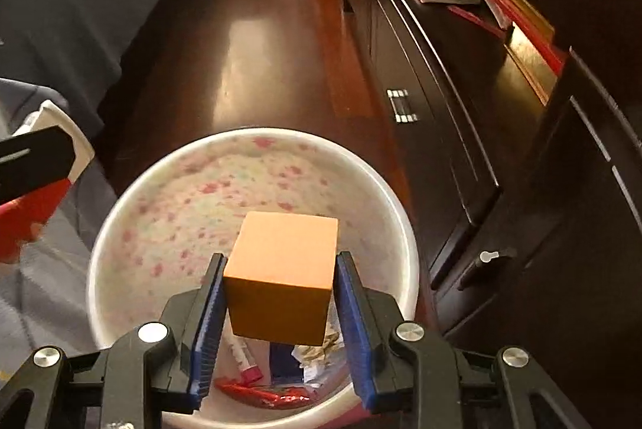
Input: How far does the camera sit from the orange box, in inches? Answer in JSON.
Output: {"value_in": 4.3}
Input: How wide does the orange box measure, in inches? Answer in JSON.
Output: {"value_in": 1.3}
